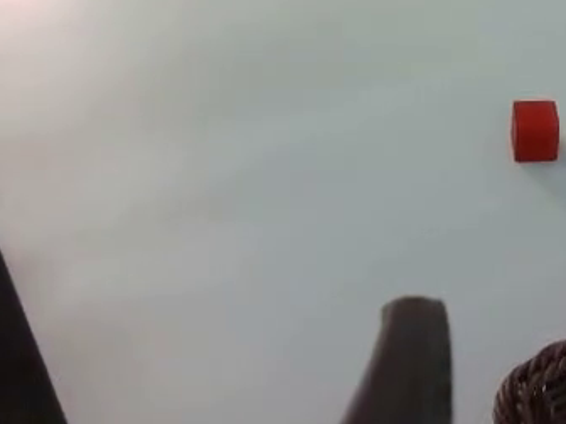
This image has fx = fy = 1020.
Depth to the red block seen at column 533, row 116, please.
66.9 cm
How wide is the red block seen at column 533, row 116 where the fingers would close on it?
2.9 cm
